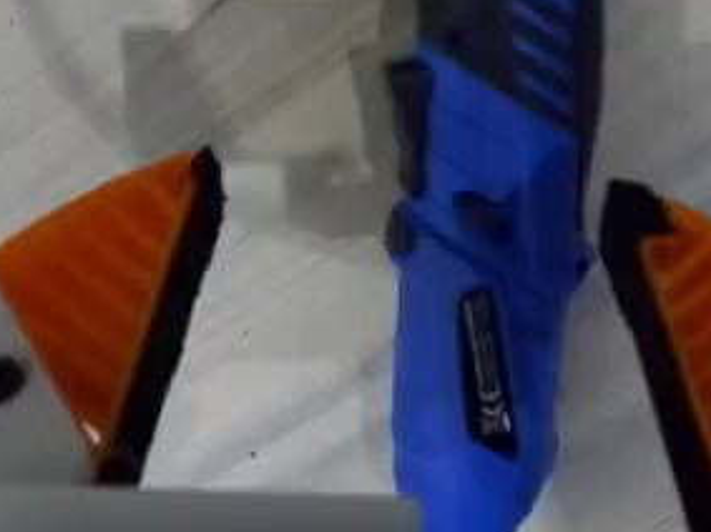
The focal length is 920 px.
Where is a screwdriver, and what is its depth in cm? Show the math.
Location: (483, 186)
Edge pixels: (393, 210), (581, 216)
Apparent span = sqrt((581 - 393)^2 + (216 - 210)^2) = 188 px
Actual span: about 4.8 cm
Distance = focal length * actual span / apparent span = 920 * 4.8 / 188 = 23.5 cm
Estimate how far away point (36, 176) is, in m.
0.25
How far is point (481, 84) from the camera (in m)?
0.22
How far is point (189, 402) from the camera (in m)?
0.28
